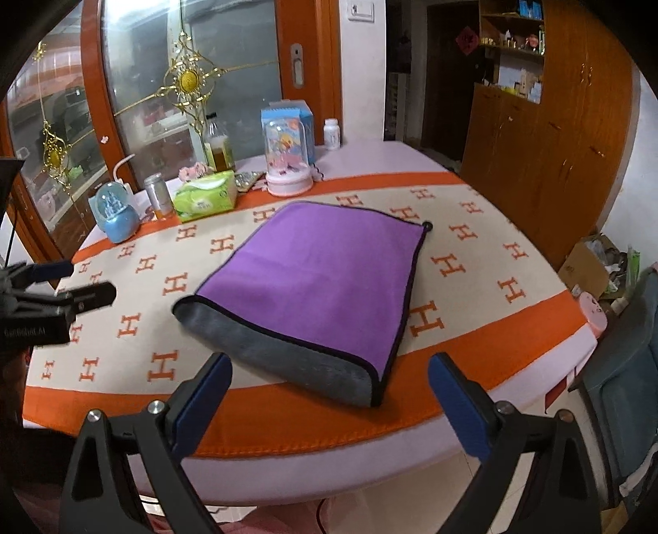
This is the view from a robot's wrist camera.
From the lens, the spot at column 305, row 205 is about 48.5 centimetres away.
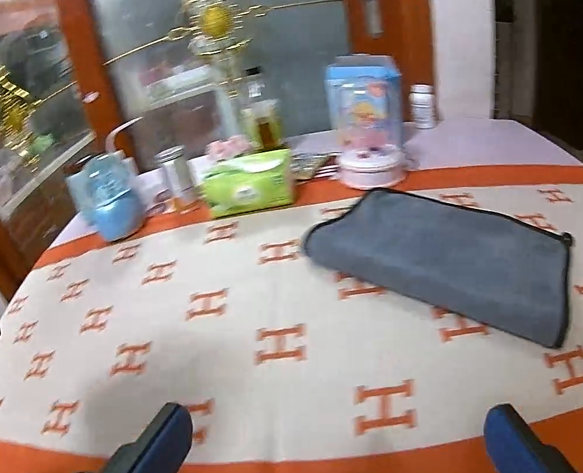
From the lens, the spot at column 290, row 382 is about 29.0 centimetres away.
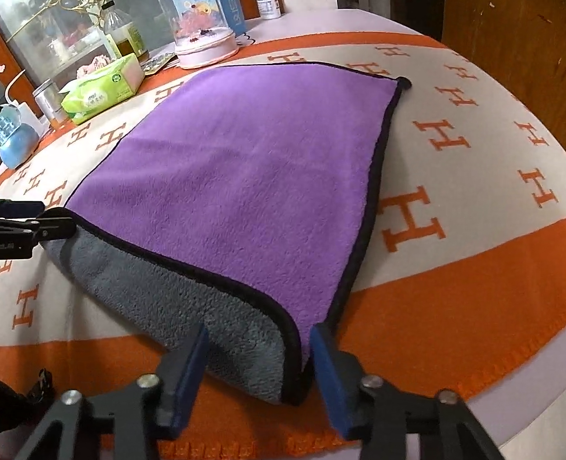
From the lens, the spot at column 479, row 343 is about 11.7 centimetres away.
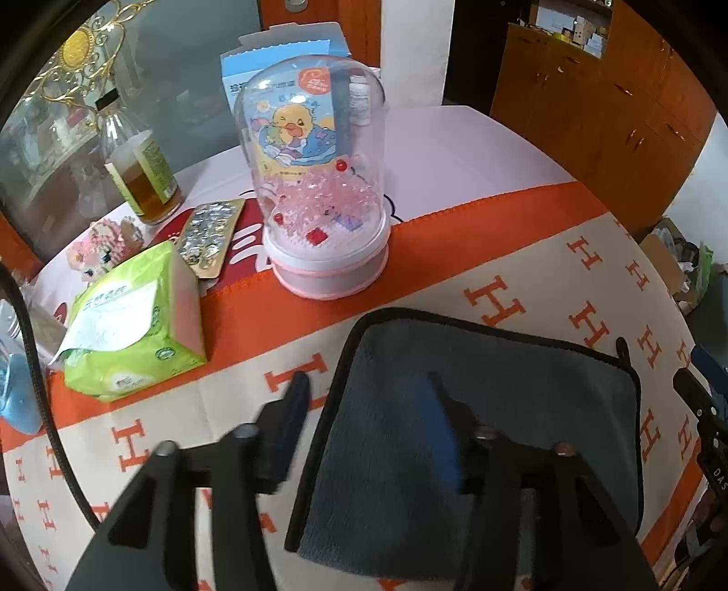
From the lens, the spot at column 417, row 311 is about 21.0 centimetres away.
